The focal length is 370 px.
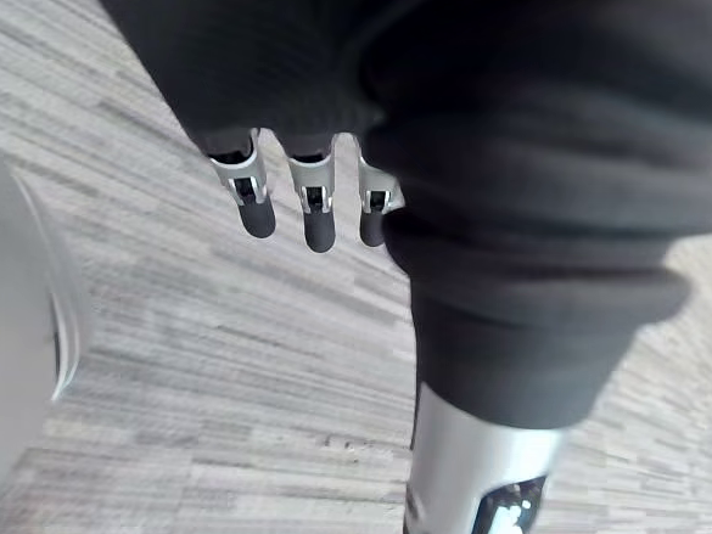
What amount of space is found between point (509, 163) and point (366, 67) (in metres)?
0.027

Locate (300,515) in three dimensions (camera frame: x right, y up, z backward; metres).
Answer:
(-0.096, -0.433, -0.625)

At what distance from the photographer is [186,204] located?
64.9 cm

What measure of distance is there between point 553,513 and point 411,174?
1.349 meters

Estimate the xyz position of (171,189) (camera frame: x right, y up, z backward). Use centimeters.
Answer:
(-31.1, 13.0, -64.1)

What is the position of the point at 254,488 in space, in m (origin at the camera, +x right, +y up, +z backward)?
(-0.165, -0.365, -0.596)

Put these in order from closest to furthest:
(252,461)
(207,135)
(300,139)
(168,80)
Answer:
(168,80)
(207,135)
(300,139)
(252,461)

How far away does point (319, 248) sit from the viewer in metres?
0.221

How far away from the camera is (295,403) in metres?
0.672

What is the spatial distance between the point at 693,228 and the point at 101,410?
0.640 metres

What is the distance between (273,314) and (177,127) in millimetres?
371

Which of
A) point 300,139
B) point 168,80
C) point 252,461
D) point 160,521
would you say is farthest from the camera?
point 252,461

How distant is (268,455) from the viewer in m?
0.621

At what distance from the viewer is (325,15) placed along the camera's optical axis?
0.178 ft

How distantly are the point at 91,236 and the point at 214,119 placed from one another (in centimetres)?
58.6

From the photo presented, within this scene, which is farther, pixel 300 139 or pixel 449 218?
pixel 300 139

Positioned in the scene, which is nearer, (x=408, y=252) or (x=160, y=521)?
(x=408, y=252)

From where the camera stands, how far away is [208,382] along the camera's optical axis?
598mm

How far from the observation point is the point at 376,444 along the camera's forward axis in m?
0.748

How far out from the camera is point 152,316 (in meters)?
0.577

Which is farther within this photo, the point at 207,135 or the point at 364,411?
the point at 364,411

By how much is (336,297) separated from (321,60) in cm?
72.3

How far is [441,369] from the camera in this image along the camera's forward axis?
6.5 centimetres
